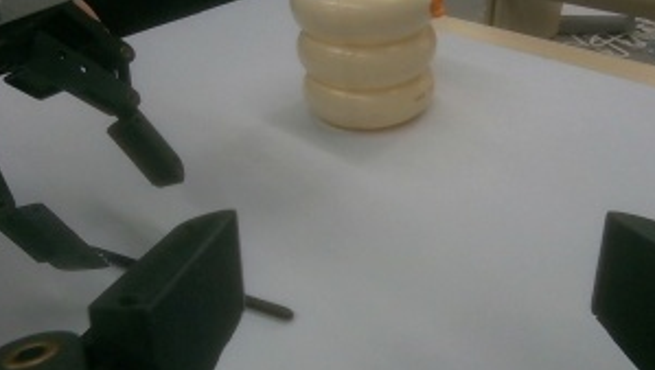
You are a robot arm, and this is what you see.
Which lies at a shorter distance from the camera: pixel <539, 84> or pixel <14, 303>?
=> pixel <14, 303>
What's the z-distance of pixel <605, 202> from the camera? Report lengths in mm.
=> 271
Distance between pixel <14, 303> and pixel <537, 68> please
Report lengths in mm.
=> 418
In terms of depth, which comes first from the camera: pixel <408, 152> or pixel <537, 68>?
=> pixel <408, 152>
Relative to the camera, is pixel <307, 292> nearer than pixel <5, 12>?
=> No.
